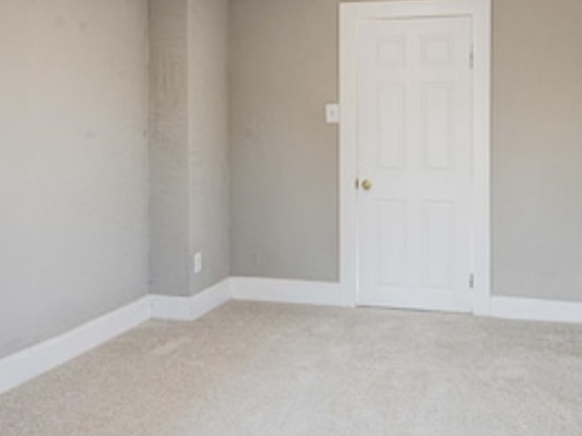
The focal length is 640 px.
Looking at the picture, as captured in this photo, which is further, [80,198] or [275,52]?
[275,52]

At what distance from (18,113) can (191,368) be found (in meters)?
1.54

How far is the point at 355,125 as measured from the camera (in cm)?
429

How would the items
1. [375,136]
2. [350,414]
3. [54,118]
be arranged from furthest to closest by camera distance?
[375,136], [54,118], [350,414]

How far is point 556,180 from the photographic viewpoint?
385cm

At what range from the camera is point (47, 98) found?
11.2ft

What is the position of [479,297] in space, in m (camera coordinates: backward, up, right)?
(-4.12, -0.50, 1.23)

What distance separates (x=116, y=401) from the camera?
3.12m

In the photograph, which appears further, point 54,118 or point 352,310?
point 352,310

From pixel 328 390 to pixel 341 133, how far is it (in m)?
1.84

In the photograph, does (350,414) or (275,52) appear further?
(275,52)

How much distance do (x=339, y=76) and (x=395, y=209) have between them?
979 millimetres

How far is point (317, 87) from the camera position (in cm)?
435

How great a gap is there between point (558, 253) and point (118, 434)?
8.81 ft

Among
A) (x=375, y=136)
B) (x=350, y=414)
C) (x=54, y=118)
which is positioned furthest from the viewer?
(x=375, y=136)

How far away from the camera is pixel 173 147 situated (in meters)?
4.16

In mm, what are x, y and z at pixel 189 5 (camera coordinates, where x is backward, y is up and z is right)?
(-4028, 1364, -638)

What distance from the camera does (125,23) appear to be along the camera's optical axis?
12.9 feet

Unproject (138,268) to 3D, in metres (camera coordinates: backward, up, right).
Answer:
(-4.21, -0.29, -0.94)

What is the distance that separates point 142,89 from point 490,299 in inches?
102

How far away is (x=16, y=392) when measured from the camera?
327 centimetres

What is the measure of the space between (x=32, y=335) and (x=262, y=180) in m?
1.78

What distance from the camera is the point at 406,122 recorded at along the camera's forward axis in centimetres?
417
